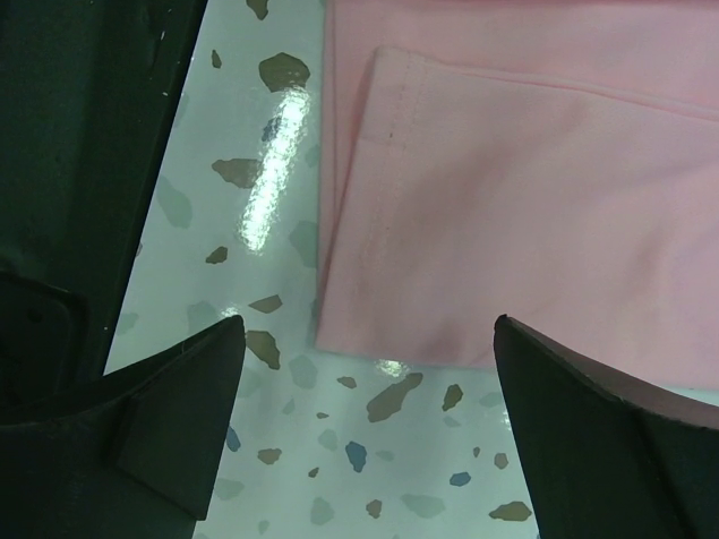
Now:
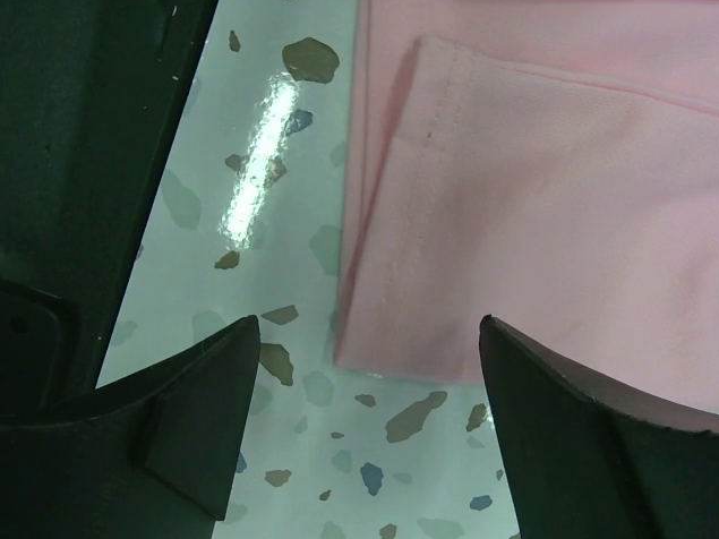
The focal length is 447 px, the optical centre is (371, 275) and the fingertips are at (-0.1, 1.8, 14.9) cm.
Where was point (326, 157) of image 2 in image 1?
[302, 159]
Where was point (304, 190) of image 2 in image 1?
[282, 190]
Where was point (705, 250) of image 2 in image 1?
[658, 235]
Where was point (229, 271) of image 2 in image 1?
[218, 265]
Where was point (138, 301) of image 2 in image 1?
[139, 295]
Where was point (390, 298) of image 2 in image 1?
[362, 287]
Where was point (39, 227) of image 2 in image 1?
[50, 229]
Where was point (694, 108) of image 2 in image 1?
[636, 102]
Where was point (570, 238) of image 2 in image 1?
[528, 226]
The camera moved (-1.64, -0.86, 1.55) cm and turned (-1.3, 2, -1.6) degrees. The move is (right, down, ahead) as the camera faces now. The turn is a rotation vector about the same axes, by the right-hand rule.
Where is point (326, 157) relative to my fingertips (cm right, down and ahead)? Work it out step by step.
Same point in image 1: (302, 159)
Lens distortion: small
Corrected for the turn = (302, 159) rotated by (1.3, -2, 1.6) degrees = (289, 145)
Parallax in x = 289 - 326 = -37 px
Pixels from centre = 289 - 371 = -82 px
Depth = (focal length * move right - pixels from centre * move ahead) / parallax = (447 * (-1.64) - (-82) * 1.55) / (-37) = (-733.08 - (-127.1)) / (-37) = -605.98 / (-37) = 16.4 cm
Right of the camera = (x - centre x) * depth / focal length = (326 - 371) * 16.4 / 447 = -1.7 cm
Down from the camera = (y - centre y) * depth / focal length = (157 - 275) * 16.4 / 447 = -4.3 cm
Offset = (right, down, depth) - fingertips = (-1.7, -4.3, 16.4) - (-0.1, 1.8, 14.9) = (-1.6, -6.1, 1.5) cm
Between the fingers? no
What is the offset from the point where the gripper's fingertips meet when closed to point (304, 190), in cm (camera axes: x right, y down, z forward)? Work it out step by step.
Same point in image 1: (282, 190)
Lens distortion: small
Corrected for the turn = (282, 190) rotated by (1.3, -2, 1.6) degrees = (268, 176)
Parallax in x = 268 - 304 = -36 px
Pixels from centre = 268 - 371 = -103 px
Depth = (focal length * move right - pixels from centre * move ahead) / parallax = (447 * (-1.64) - (-103) * 1.55) / (-36) = (-733.08 - (-159.65)) / (-36) = -573.43 / (-36) = 15.9 cm
Right of the camera = (x - centre x) * depth / focal length = (304 - 371) * 15.9 / 447 = -2.4 cm
Down from the camera = (y - centre y) * depth / focal length = (190 - 275) * 15.9 / 447 = -3.0 cm
Offset = (right, down, depth) - fingertips = (-2.4, -3.0, 15.9) - (-0.1, 1.8, 14.9) = (-2.3, -4.8, 1.0) cm
Between the fingers? no
